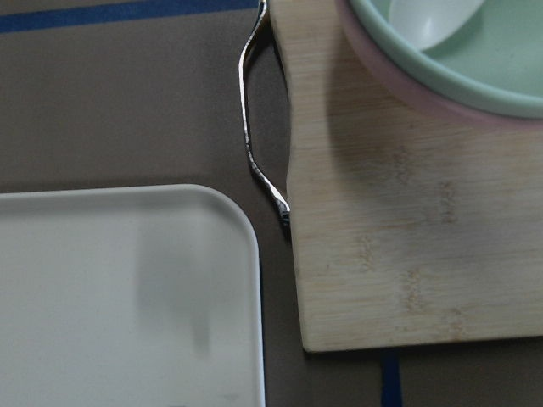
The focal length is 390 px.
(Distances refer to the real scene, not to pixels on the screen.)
1. Estimate the distance that separates pixel (238, 290) and pixel (336, 348). Tell me briefly.
About 5.3 centimetres, straight-line.
2. Estimate the distance that separates pixel (244, 380) and pixel (239, 125). Tell me briefly.
About 12.6 centimetres, straight-line.
3. Estimate the distance that separates pixel (142, 121) and pixel (249, 57). Tell me briefly.
About 6.5 centimetres, straight-line.
4. Give the depth of pixel (336, 395) relative to the camera. Tell me briefly.
Around 18.8 centimetres.
5. For this image, determine the depth of pixel (238, 290). Tell me briefly.
Maybe 19.2 centimetres.
6. Depth of pixel (142, 121) from the viewer? Answer in a sentence.
Pixel (142, 121) sits about 20.4 centimetres away.
7. Need depth of pixel (239, 125) from the camera. Answer in a sentence.
The depth is 20.1 centimetres.
